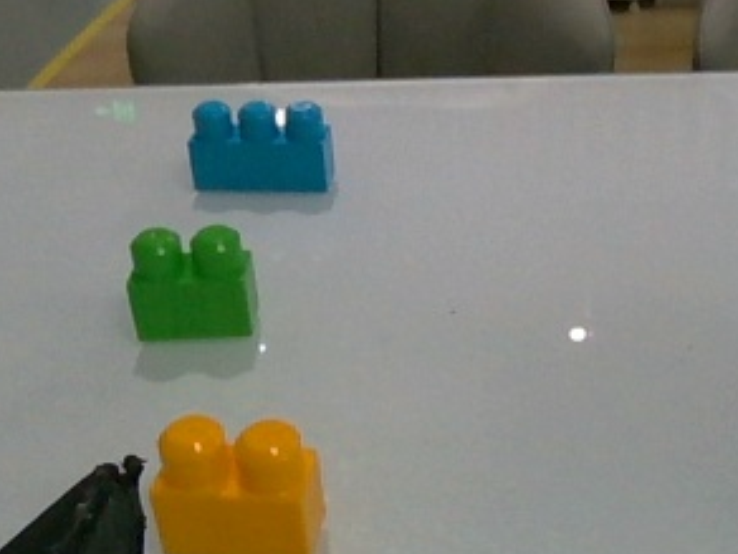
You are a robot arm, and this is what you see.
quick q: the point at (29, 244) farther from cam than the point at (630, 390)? Yes.
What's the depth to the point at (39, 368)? Around 56 centimeters.
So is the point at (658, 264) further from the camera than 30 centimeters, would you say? Yes.
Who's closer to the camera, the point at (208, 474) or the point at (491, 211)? The point at (208, 474).
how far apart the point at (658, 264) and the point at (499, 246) Around 10 centimeters.
